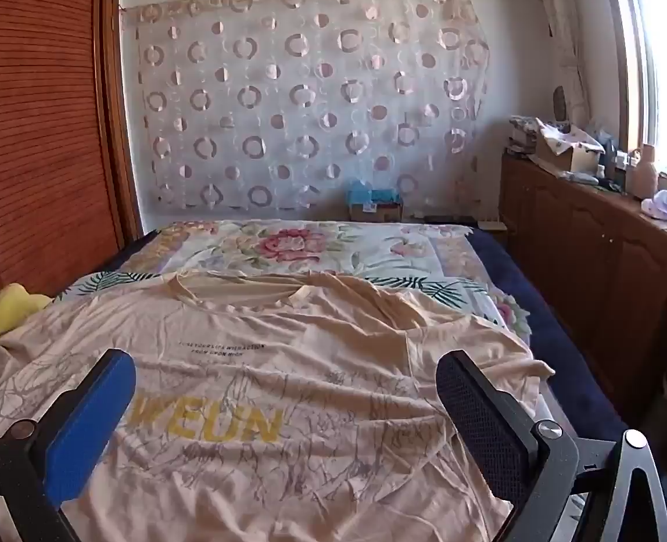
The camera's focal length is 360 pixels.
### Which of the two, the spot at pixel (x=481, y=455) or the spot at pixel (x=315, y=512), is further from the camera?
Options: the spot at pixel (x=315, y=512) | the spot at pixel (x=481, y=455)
the spot at pixel (x=315, y=512)

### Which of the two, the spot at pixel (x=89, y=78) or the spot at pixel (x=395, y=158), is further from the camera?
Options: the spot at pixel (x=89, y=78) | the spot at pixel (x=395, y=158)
the spot at pixel (x=395, y=158)

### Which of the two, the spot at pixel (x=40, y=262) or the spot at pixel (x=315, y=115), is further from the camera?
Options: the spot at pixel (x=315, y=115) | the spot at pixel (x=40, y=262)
the spot at pixel (x=315, y=115)

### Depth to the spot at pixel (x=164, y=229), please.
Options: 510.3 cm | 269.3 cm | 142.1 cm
142.1 cm

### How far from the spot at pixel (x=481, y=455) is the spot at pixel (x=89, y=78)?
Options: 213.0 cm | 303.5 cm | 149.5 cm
149.5 cm

